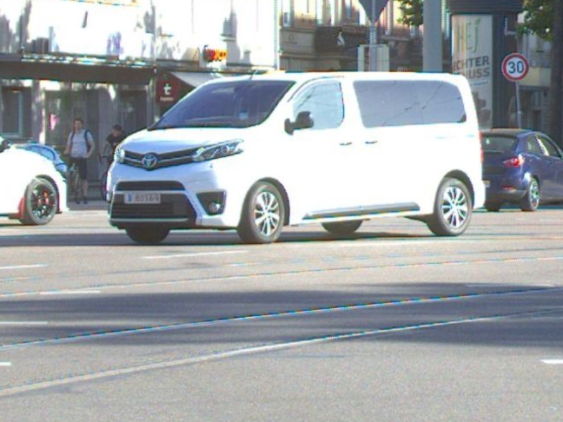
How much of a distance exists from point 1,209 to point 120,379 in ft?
73.7

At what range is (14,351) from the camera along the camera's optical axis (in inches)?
691

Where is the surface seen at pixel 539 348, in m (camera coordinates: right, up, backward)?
(1.54, -0.82, -17.79)

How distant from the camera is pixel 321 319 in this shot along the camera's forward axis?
782 inches

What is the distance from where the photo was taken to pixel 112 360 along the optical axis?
55.2 feet

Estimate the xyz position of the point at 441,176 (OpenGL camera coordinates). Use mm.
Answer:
(1816, 382, -33736)

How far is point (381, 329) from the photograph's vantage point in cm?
1901

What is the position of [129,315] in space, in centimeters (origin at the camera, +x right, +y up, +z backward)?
(-104, -71, -2044)

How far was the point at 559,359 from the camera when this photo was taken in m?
17.1

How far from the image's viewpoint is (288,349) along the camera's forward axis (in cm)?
1759

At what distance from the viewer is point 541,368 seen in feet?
54.4

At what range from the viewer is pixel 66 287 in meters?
23.8

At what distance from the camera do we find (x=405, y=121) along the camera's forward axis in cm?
3321
